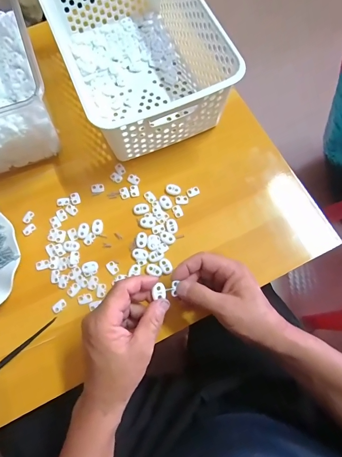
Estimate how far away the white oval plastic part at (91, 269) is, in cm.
41.1
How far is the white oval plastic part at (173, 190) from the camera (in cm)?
44.5
